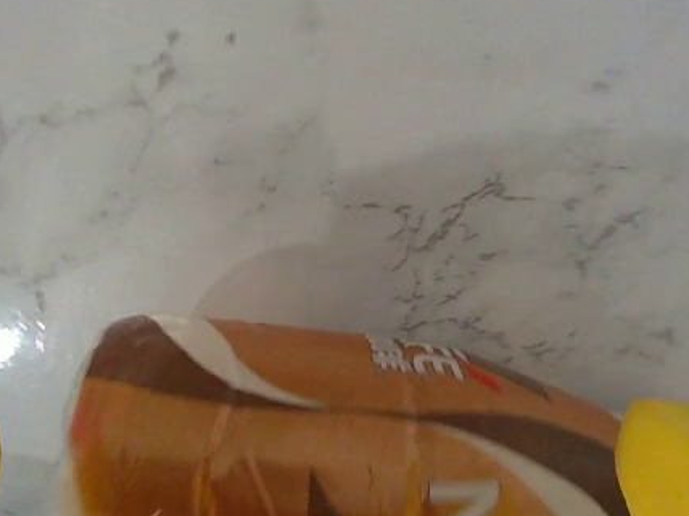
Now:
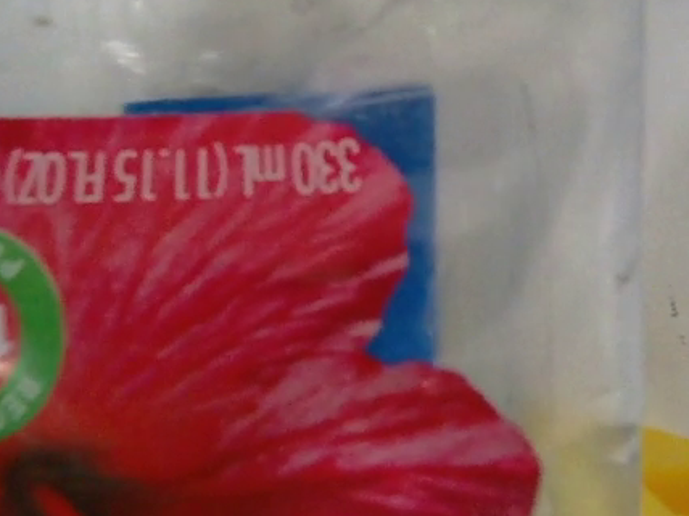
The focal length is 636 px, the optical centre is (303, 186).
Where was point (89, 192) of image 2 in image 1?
out of view
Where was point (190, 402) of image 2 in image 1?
out of view
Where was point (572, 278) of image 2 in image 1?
out of view
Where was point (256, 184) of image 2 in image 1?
out of view
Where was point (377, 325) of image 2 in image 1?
out of view
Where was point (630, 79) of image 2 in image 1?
out of view
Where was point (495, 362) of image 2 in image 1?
out of view
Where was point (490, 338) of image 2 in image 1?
out of view
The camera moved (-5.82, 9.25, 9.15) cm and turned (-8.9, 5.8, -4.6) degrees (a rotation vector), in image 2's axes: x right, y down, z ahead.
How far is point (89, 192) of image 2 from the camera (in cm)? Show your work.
Match in image 1: out of view, so can't triangulate
Depth by eye ≈ 5.5 cm
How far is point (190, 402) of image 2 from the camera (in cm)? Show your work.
Match in image 1: out of view, so can't triangulate
Depth by eye ≈ 5.6 cm
